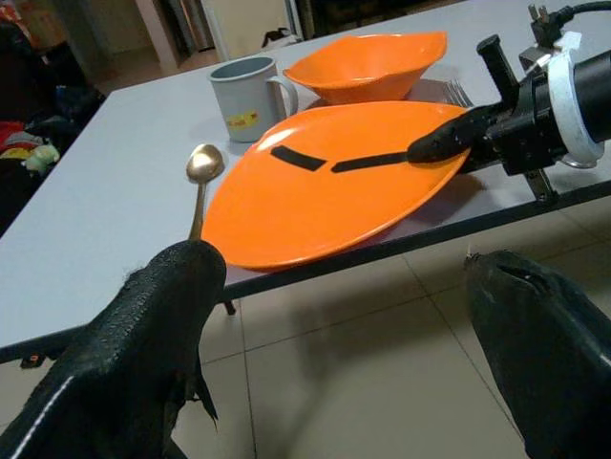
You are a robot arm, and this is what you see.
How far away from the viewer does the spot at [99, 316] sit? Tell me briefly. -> The range from the camera to the spot at [99, 316] is 0.065 m.
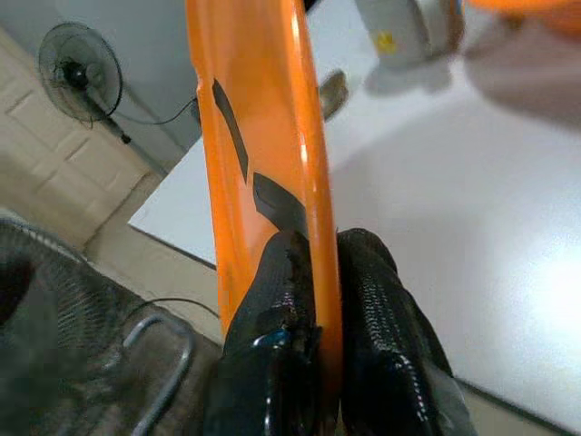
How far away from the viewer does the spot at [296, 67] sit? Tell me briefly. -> The range from the camera to the spot at [296, 67] is 0.063 m.
